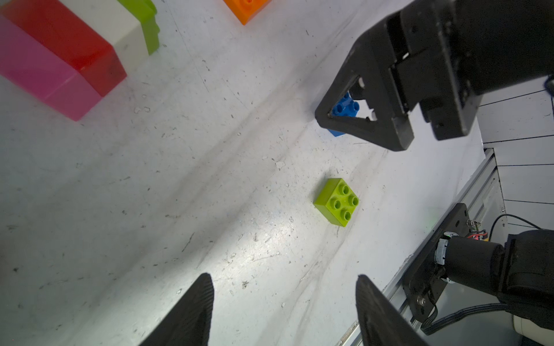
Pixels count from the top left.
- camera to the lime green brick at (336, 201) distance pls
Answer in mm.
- Its depth is about 175 mm.
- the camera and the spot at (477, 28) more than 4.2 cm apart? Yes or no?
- yes
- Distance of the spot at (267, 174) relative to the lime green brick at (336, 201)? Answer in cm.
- Roughly 6.6 cm.
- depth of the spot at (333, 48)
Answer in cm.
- Close to 20.8 cm.
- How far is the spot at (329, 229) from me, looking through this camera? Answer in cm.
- Looks like 19.8 cm.
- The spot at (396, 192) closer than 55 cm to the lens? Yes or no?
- yes
